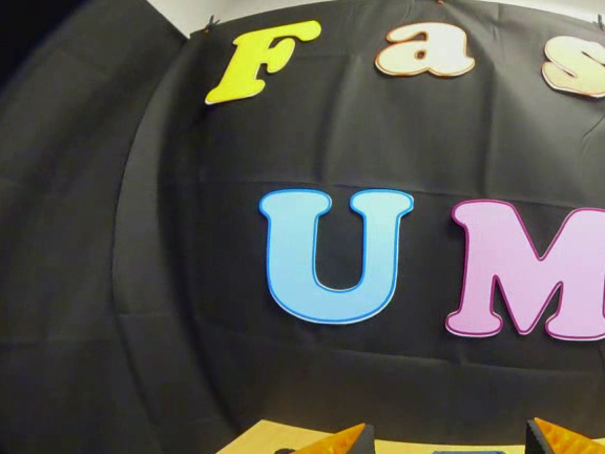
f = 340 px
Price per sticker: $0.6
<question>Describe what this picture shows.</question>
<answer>Large colourful letters are fixed to a dark hanging cloth, with a light tan surface and the orange tips of a gripper at the bottom edge.</answer>
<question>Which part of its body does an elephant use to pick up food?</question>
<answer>An elephant uses its trunk to pick up food.</answer>
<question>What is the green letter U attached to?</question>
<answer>The letter U is actually light blue, and it is on a black cloth backdrop.</answer>
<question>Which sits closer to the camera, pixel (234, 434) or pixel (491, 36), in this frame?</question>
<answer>pixel (491, 36)</answer>
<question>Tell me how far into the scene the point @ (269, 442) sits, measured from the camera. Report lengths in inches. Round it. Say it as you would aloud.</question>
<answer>twenty-six inches</answer>
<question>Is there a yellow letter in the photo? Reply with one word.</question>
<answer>Yes</answer>
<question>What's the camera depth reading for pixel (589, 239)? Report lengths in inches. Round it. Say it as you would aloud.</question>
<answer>nineteen inches</answer>
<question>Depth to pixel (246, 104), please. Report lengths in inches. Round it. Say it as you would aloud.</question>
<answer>thirty-four inches</answer>
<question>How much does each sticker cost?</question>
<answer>Each sticker costs $0.6.</answer>
